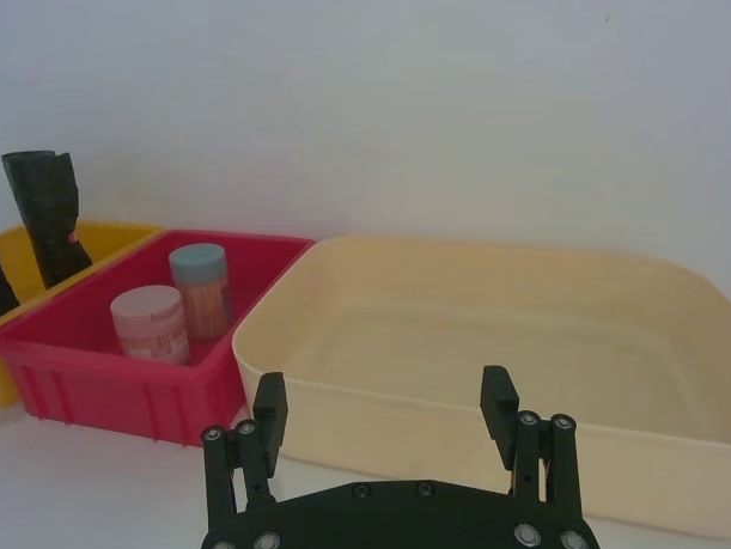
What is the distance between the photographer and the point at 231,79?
18.31 inches

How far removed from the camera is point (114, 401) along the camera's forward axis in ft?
1.039

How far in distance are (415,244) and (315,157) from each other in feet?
0.444

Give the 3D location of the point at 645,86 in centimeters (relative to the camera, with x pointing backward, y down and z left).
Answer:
(-37.4, -14.9, -22.2)

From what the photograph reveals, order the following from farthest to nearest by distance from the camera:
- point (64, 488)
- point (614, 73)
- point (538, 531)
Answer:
point (614, 73)
point (64, 488)
point (538, 531)

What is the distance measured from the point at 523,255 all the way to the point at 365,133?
0.628 feet

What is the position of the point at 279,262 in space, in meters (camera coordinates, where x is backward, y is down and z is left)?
(-0.504, -0.013, 0.092)

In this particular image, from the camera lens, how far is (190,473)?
0.304 m

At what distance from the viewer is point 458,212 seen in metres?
0.470

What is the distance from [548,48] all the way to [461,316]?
0.250m

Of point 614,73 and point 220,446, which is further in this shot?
point 614,73

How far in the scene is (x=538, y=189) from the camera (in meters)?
0.441

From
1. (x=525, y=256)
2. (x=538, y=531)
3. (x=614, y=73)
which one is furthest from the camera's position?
(x=525, y=256)

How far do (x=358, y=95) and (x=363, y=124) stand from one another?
28 millimetres

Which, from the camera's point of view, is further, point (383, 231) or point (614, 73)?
point (383, 231)

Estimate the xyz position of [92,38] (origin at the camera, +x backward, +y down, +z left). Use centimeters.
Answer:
(-47.9, -24.4, 28.2)

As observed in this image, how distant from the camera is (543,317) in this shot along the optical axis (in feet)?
1.518

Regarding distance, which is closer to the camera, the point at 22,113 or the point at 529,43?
the point at 529,43

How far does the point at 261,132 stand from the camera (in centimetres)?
48.2

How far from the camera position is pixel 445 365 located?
0.408 metres

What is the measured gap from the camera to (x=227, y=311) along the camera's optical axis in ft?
1.467

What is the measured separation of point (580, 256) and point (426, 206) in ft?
0.498

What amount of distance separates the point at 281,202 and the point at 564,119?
287mm
